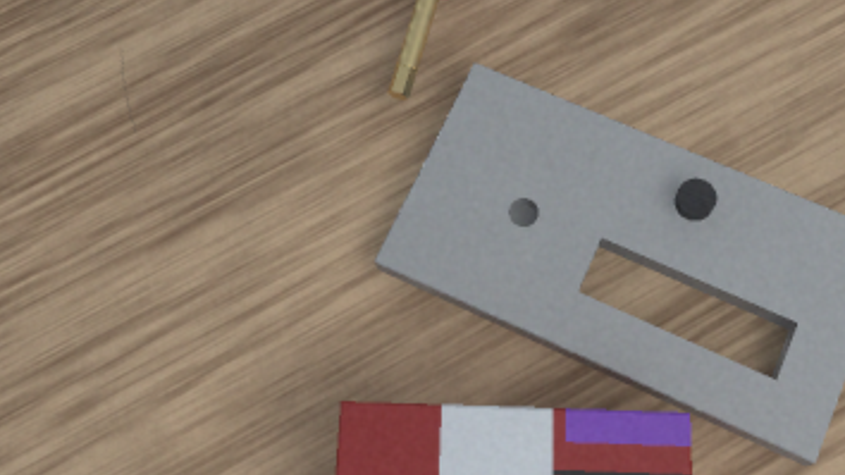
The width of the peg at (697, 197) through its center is 12 millimeters.
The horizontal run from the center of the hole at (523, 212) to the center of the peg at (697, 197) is 54 millimeters.
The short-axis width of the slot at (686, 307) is 19 millimeters.
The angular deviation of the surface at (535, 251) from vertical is 90°.
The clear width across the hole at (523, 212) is 10 millimeters.
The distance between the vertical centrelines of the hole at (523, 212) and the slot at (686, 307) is 58 millimeters.
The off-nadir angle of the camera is 15°.
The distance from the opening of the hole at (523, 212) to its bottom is 8 millimeters.
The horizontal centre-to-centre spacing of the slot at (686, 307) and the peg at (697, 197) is 34 millimeters.
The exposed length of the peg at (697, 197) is 6 millimeters.
